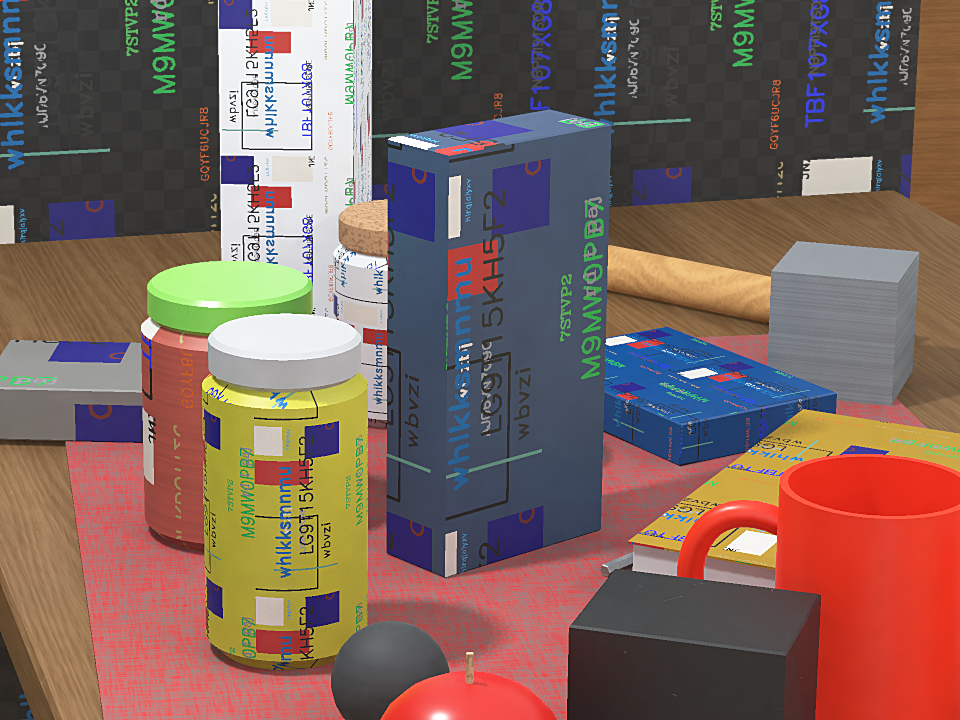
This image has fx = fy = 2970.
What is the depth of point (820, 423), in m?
1.328
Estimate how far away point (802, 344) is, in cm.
146.0
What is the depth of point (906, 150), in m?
1.899
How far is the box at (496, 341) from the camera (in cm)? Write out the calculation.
True size ≈ 18.4 cm
Edges: (495, 561), (499, 118)
Apparent size = √((499 − 495)² + (561 − 118)²) = 443 px
Depth = focal length × true size ÷ apparent size = 2970 × 18.4 ÷ 443 = 123.4 cm
